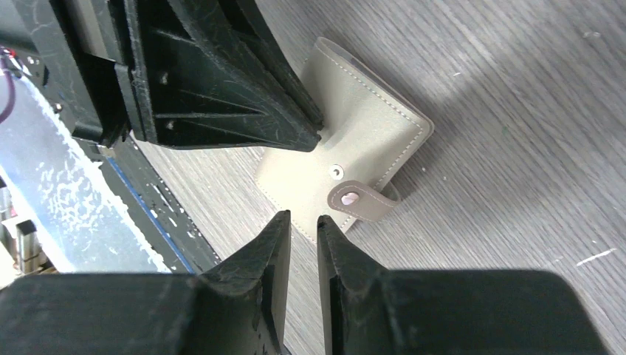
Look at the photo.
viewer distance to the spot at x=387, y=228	0.202 m.
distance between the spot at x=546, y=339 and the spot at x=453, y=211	0.154 m.
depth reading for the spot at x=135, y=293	0.033 m.
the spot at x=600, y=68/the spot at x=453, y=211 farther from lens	The spot at x=453, y=211.
